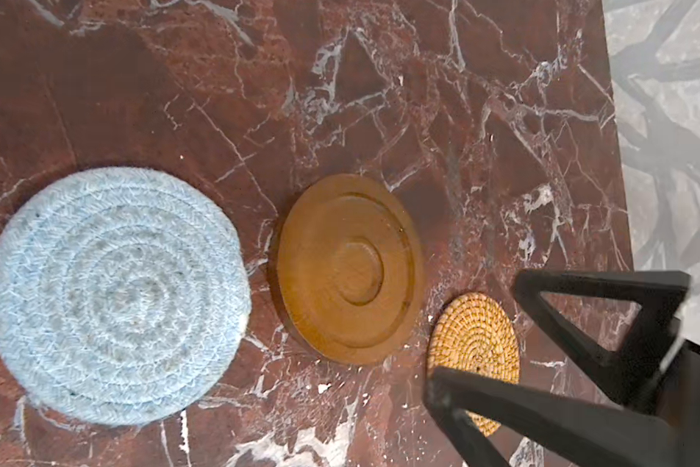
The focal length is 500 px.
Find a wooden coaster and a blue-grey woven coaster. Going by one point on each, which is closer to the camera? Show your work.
Wooden coaster: at (349, 271), depth: about 30.4 cm
Blue-grey woven coaster: at (114, 282), depth: about 21.8 cm
Comparison: 21.8 < 30.4
Closer: blue-grey woven coaster
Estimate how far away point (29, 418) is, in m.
0.201
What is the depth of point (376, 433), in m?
0.324
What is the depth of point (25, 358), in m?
0.195
